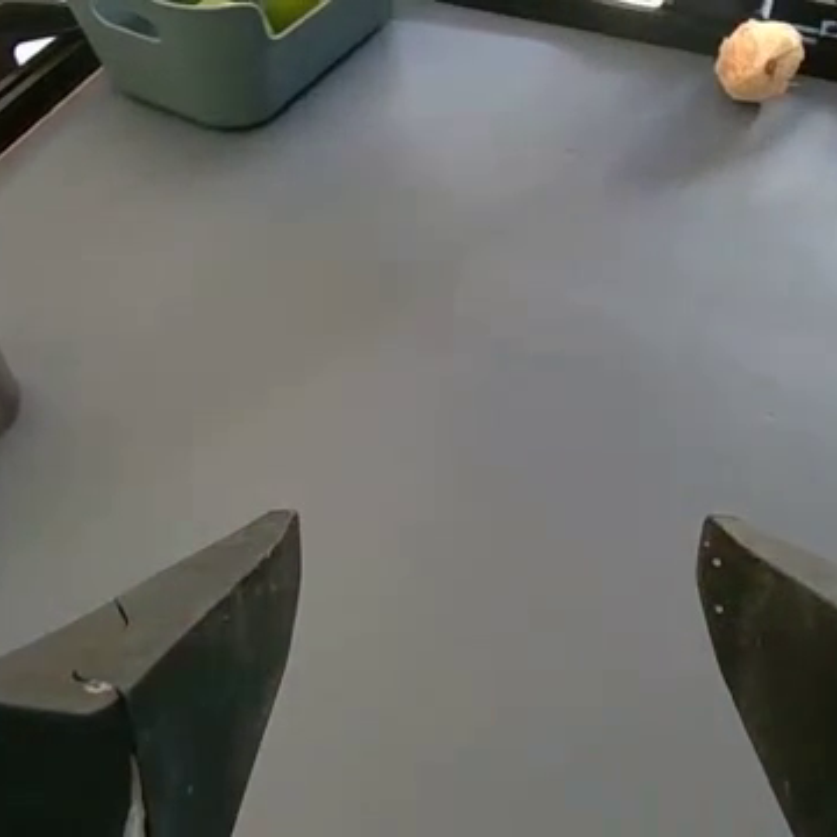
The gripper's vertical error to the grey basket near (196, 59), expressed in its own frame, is 10.3 cm up.
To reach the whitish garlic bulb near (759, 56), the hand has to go right.
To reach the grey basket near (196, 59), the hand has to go left.
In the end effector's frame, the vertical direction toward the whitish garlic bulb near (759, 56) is up.
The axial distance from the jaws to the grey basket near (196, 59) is 33.8 cm.
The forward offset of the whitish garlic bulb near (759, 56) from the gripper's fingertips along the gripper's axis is 37.1 cm.
